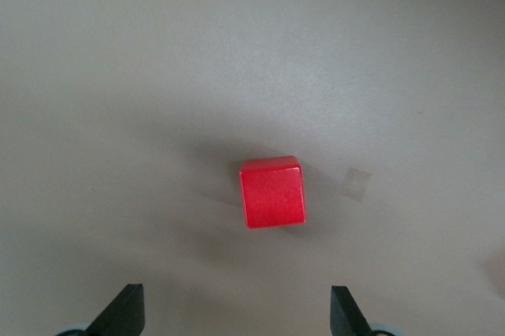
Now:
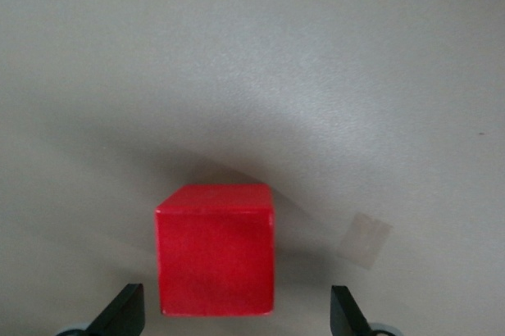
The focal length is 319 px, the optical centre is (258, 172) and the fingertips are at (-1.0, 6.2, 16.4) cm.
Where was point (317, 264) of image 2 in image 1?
[328, 201]
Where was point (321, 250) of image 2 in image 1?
[330, 192]
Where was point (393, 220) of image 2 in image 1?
[372, 170]
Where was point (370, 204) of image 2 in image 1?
[357, 162]
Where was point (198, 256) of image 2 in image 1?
[263, 195]
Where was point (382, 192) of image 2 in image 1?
[363, 153]
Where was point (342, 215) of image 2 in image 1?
[340, 170]
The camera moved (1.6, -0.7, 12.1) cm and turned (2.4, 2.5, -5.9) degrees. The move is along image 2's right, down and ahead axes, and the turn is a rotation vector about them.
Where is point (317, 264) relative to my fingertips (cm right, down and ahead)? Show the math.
Same point in image 1: (328, 201)
Lens distortion: small
With the camera's turn undone = (328, 201) rotated by (-2.4, -2.5, 5.9) degrees = (310, 221)
Parallax in y = 221 - 264 = -43 px
Pixels from centre = 221 - 172 = 49 px
Depth = (focal length * move down - pixels from centre * move ahead) / parallax = (319 * (-0.7) - 49 * 12.1) / (-43) = (-223.3 - 592.9) / (-43) = -816.2 / (-43) = 19.0 cm
Right of the camera = (x - centre x) * depth / focal length = (317 - 258) * 19.0 / 319 = 3.5 cm
Down from the camera = (y - centre y) * depth / focal length = (264 - 172) * 19.0 / 319 = 5.5 cm
Offset = (right, down, depth) - fingertips = (3.5, 5.5, 19.0) - (-1.0, 6.2, 16.4) = (4.5, -0.7, 2.6) cm
Would the fingertips close on that exact spot? no
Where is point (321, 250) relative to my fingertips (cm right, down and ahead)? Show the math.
Same point in image 1: (330, 192)
Lens distortion: small
With the camera's turn undone = (330, 192) rotated by (-2.4, -2.5, 5.9) degrees = (313, 212)
Parallax in y = 212 - 250 = -38 px
Pixels from centre = 212 - 172 = 40 px
Depth = (focal length * move down - pixels from centre * move ahead) / parallax = (319 * (-0.7) - 40 * 12.1) / (-38) = (-223.3 - 484) / (-38) = -707.3 / (-38) = 18.6 cm
Right of the camera = (x - centre x) * depth / focal length = (321 - 258) * 18.6 / 319 = 3.7 cm
Down from the camera = (y - centre y) * depth / focal length = (250 - 172) * 18.6 / 319 = 4.5 cm
Offset = (right, down, depth) - fingertips = (3.7, 4.5, 18.6) - (-1.0, 6.2, 16.4) = (4.7, -1.7, 2.2) cm
Would the fingertips close on that exact spot? no
